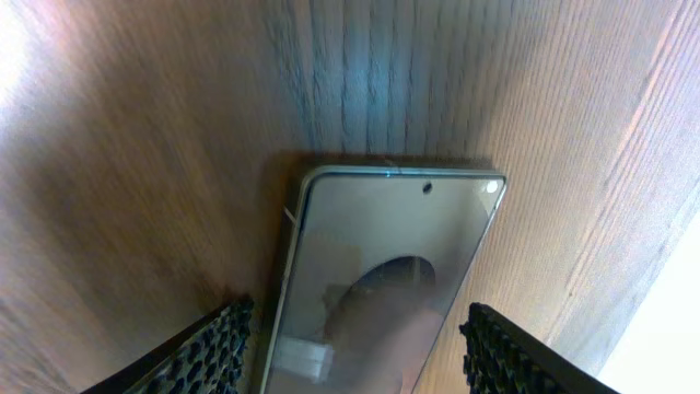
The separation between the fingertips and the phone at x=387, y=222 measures 3.0 cm.
